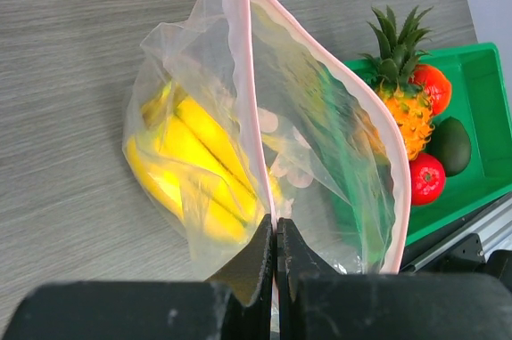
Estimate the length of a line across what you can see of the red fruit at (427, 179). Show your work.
True span ~ 6.6 cm
Opposite edges: (426, 154), (429, 202)
Span in pixels = sqrt((429 - 426)**2 + (202 - 154)**2) = 48 px
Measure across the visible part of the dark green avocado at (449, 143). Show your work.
True span ~ 7.4 cm
Opposite edges: (436, 127), (466, 165)
Span in pixels = sqrt((466 - 436)**2 + (165 - 127)**2) = 48 px
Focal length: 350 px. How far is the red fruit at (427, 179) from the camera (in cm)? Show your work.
Distance = focal length * true span / span in pixels = 350 * 6.6 / 48 = 48.1 cm
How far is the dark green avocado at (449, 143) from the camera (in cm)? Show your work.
Distance = focal length * true span / span in pixels = 350 * 7.4 / 48 = 54.0 cm
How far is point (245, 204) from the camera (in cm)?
35.2
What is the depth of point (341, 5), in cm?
50.1
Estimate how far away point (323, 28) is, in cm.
48.3
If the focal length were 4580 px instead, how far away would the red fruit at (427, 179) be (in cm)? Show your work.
Distance = focal length * true span / span in pixels = 4580 * 6.6 / 48 = 629.8 cm
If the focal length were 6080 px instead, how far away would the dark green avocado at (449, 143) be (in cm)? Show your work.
Distance = focal length * true span / span in pixels = 6080 * 7.4 / 48 = 937.3 cm
